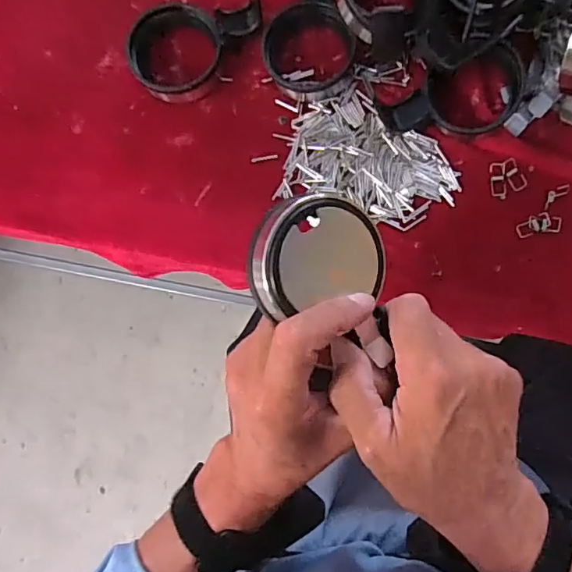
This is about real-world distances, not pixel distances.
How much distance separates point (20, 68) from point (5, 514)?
3.332ft

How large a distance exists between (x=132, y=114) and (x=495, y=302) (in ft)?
1.05

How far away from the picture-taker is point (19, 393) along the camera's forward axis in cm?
118.0

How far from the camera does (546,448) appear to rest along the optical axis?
1.719ft

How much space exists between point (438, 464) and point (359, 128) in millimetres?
264

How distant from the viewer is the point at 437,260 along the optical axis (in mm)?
372

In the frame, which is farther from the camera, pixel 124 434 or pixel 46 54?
pixel 124 434

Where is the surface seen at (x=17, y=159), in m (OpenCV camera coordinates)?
(-0.207, -0.097, 0.449)

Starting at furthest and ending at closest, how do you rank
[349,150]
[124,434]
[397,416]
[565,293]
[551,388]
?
[124,434], [551,388], [349,150], [565,293], [397,416]

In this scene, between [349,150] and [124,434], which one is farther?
[124,434]

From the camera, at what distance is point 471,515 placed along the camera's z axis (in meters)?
0.24

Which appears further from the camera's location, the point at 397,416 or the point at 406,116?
the point at 406,116

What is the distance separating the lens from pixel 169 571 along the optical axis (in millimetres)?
310

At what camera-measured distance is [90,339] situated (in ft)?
3.82

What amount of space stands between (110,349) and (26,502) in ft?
1.21

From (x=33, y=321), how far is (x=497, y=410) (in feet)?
3.76

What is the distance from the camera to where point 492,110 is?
382 mm

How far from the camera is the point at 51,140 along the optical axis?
1.461 feet

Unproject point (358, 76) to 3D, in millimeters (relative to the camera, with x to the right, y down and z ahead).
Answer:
(59, -161, 404)

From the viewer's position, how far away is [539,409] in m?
0.54

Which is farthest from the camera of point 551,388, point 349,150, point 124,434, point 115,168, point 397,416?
point 124,434

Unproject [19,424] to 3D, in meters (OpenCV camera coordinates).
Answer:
(-0.559, 0.303, 1.168)

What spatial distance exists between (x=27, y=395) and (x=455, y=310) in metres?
1.08
